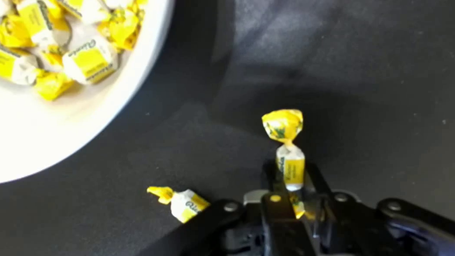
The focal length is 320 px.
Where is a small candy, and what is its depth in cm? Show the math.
Location: (90, 62)
Endpoints: (68, 75), (115, 49)
Size in pixels = sqrt((115 - 68)^2 + (75 - 49)^2) = 54 px
Real size ≈ 2.5 cm
Distance = focal length * real size / size in pixels = 320 * 2.5 / 54 = 14.8 cm
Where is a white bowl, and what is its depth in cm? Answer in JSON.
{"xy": [18, 132], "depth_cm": 14.7}
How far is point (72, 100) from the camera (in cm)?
16.3
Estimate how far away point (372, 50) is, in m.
0.158
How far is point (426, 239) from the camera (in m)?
0.107
